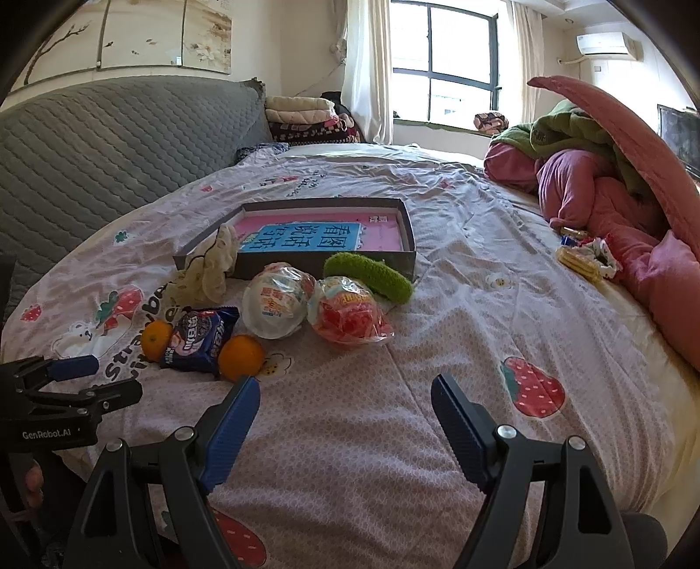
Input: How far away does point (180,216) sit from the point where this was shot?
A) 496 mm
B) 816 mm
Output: A
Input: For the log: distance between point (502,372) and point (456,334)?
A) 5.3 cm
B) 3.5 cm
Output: A
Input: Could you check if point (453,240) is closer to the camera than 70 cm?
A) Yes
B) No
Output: A
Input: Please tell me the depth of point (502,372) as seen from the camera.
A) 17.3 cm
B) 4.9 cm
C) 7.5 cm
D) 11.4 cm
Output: A
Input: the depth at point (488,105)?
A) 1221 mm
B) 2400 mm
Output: B
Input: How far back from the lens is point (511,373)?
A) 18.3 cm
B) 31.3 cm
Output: A
